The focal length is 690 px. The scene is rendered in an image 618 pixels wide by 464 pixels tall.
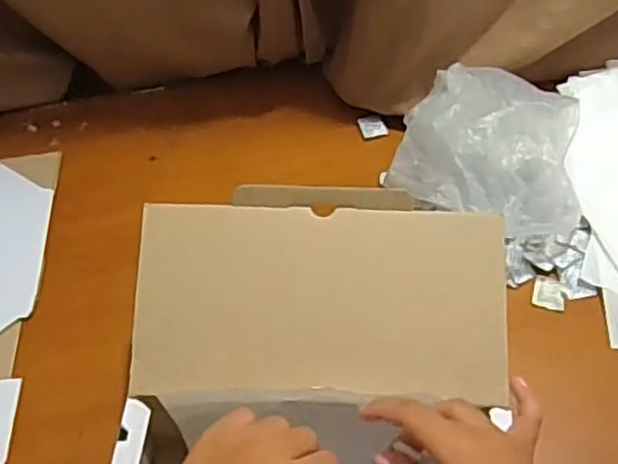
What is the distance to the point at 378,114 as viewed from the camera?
0.810 meters

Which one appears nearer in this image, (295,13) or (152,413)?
(152,413)

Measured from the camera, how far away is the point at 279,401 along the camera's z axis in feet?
1.672

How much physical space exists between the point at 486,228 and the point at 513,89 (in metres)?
0.235

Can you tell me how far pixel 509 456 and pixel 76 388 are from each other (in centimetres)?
40.3

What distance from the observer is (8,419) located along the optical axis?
612 mm

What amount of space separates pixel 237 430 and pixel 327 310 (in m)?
0.131

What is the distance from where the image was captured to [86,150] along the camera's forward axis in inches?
31.42

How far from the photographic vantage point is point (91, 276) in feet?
2.281

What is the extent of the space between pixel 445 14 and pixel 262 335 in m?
0.385

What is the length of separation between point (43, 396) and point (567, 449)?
0.457 metres

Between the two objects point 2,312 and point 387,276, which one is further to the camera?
point 2,312

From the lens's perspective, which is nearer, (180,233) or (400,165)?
(180,233)

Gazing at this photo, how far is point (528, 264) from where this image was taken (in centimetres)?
68.1

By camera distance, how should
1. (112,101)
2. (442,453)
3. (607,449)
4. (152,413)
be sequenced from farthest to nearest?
1. (112,101)
2. (607,449)
3. (152,413)
4. (442,453)

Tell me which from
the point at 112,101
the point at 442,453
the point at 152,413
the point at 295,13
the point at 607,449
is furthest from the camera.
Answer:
the point at 112,101

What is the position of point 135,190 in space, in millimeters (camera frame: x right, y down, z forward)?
(-190, -45, 762)

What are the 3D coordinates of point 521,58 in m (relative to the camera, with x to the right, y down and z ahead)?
(0.237, -0.194, 0.763)

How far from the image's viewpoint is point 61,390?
62.7cm

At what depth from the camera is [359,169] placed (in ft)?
2.479

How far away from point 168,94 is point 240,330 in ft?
1.418

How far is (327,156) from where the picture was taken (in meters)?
0.779

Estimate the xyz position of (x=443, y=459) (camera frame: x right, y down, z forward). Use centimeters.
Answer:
(7.4, 12.5, 38.2)
